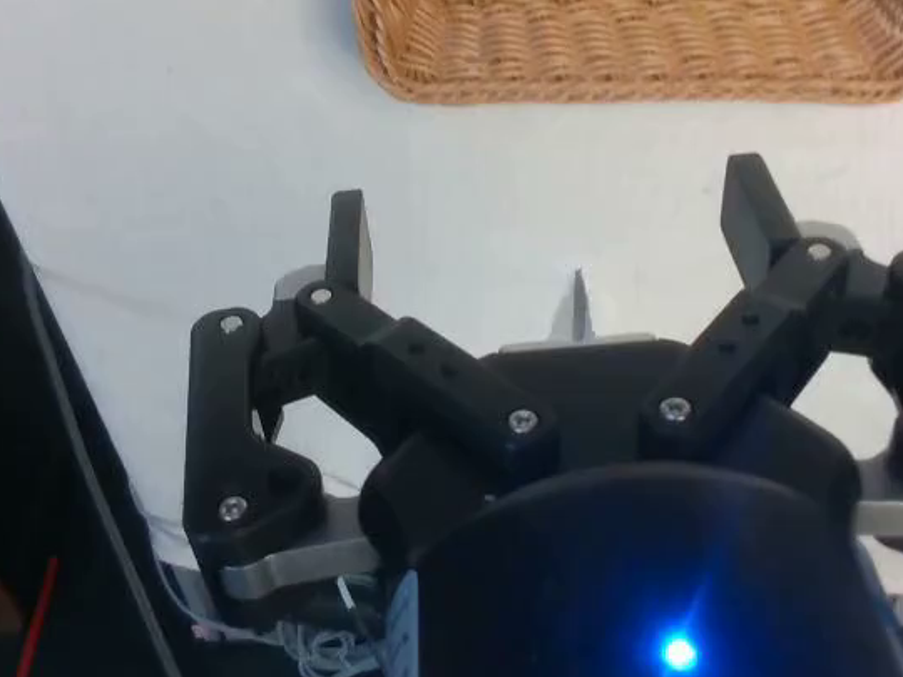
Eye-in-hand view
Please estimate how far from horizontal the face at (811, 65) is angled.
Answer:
~69 degrees
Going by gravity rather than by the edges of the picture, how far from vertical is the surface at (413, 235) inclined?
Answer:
~90 degrees
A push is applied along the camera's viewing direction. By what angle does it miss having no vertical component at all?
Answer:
~43 degrees
